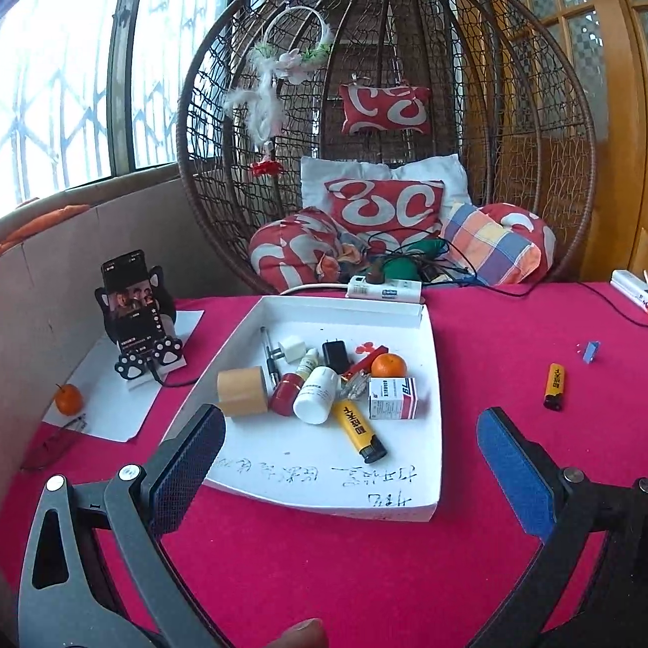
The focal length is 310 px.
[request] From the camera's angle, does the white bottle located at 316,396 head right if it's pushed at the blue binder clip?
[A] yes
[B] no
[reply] [A] yes
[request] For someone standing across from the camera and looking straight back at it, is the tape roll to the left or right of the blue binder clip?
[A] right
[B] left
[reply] [A] right
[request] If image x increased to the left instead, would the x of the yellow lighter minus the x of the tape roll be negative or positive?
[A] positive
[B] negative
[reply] [B] negative
